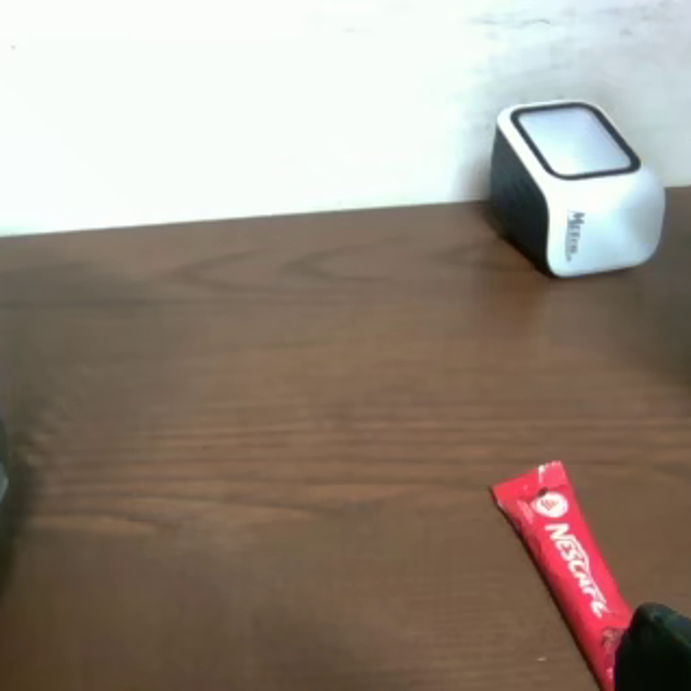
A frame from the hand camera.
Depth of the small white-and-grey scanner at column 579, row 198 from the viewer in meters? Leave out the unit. 0.454
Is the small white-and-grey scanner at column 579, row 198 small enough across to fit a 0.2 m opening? yes
